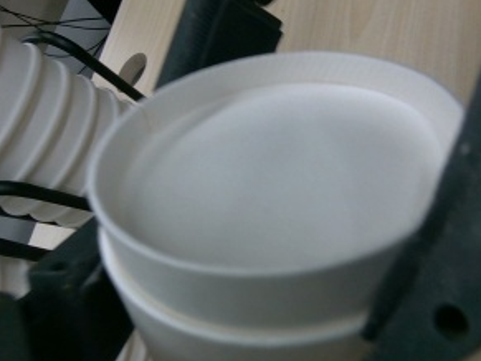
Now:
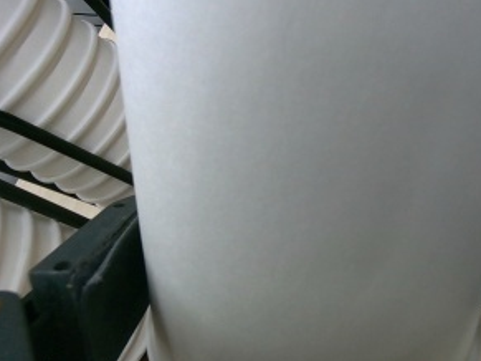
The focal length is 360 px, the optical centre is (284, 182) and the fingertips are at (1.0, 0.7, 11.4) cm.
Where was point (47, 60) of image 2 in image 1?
[54, 128]
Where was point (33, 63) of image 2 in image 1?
[42, 135]
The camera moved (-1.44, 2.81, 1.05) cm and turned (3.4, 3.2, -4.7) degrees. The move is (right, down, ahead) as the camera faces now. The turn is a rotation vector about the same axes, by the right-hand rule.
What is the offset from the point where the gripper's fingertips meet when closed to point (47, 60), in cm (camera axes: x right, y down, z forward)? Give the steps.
Match in image 1: (54, 128)
Lens distortion: small
With the camera's turn undone = (54, 128) rotated by (-3.4, -3.2, 4.7) degrees = (31, 128)
Parallax in y = 128 - 60 = 68 px
Pixels from centre = 128 - 182 = -54 px
Depth = (focal length * move down - pixels from centre * move ahead) / parallax = (360 * 2.81 - (-54) * 1.05) / 68 = (1011.6 - (-56.7)) / 68 = 1068.3 / 68 = 15.7 cm
Right of the camera: about -10.5 cm
Down from the camera: about -5.4 cm
Offset = (right, down, depth) - fingertips = (-10.5, -5.4, 15.7) - (1.0, 0.7, 11.4) = (-11.5, -6.1, 4.3) cm
If I closed now, would that point be between the fingertips? no
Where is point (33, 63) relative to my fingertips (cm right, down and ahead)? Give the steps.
Match in image 1: (42, 135)
Lens distortion: small
With the camera's turn undone = (42, 135) rotated by (-3.4, -3.2, 4.7) degrees = (18, 134)
Parallax in y = 134 - 63 = 71 px
Pixels from centre = 134 - 182 = -48 px
Depth = (focal length * move down - pixels from centre * move ahead) / parallax = (360 * 2.81 - (-48) * 1.05) / 71 = (1011.6 - (-50.4)) / 71 = 1062 / 71 = 15.0 cm
Right of the camera = (x - centre x) * depth / focal length = (33 - 284) * 15.0 / 360 = -10.5 cm
Down from the camera = (y - centre y) * depth / focal length = (63 - 182) * 15.0 / 360 = -5.0 cm
Offset = (right, down, depth) - fingertips = (-10.5, -5.0, 15.0) - (1.0, 0.7, 11.4) = (-11.5, -5.7, 3.6) cm
If I closed now, would that point be between the fingertips? no
